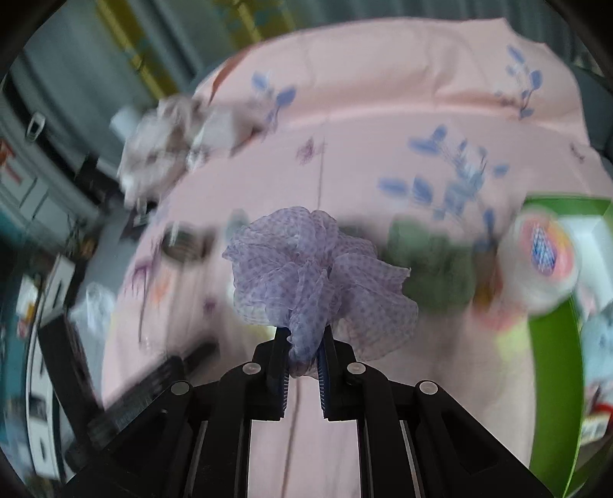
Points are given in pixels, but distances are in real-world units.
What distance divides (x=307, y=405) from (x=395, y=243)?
0.535 feet

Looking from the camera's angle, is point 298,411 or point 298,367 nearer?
point 298,367

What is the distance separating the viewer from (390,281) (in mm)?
124

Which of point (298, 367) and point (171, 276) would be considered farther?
point (171, 276)

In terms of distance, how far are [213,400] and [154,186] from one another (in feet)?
1.74

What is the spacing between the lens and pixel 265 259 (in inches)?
5.50

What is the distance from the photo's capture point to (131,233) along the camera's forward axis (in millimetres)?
1184

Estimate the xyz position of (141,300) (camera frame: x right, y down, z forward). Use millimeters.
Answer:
(-266, 64, 315)

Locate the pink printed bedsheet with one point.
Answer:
(383,115)

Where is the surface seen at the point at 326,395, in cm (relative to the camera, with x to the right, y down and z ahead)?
(0.7, 4.4, 7.0)

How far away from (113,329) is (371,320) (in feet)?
1.41

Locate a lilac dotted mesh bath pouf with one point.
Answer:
[314,276]

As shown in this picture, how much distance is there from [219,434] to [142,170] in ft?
1.83

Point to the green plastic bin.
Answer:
(551, 345)

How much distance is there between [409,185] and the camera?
0.27 m

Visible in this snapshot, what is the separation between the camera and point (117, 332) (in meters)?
0.30

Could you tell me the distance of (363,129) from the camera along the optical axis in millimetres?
357

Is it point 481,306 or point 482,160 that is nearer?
point 481,306

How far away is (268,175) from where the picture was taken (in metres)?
0.36

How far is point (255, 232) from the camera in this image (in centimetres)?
15.1
